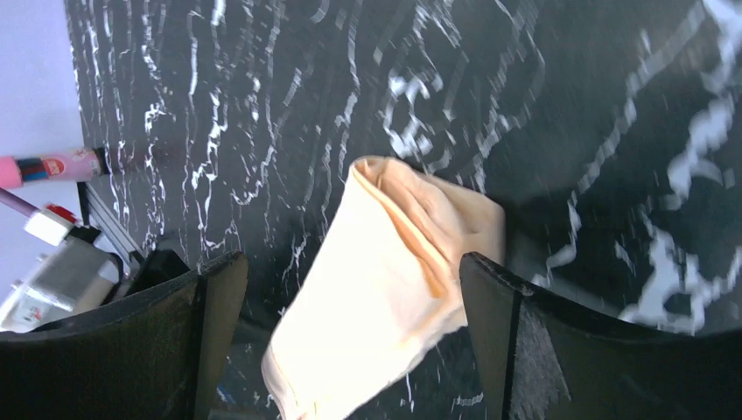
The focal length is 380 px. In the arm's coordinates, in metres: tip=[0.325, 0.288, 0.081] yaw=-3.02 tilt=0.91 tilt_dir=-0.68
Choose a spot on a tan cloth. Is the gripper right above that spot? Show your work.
Tan cloth: pixel (377, 305)
Where the gripper would land: (425, 227)
Gap right in the picture ≈ -0.029 m
Gap up in the picture ≈ -0.053 m
Picture right, in the arm's axes = (cos(yaw), sin(yaw)) = (cos(-3.02), sin(-3.02)) = (-0.993, -0.121)
Picture up, in the arm's axes = (-sin(yaw), cos(yaw)) = (0.121, -0.993)
Move = gap right · picture right + gap up · picture up = -0.029 · (-0.993, -0.121) + (-0.053) · (0.121, -0.993) = (0.022, 0.056) m
Goal = tip + move = (0.325, 0.288) + (0.022, 0.056) = (0.347, 0.344) m
Length of the move = √(0.022² + 0.056²) = 0.060 m
Lined up (within 0.02 m)? 0.060 ≥ 0.02, so no
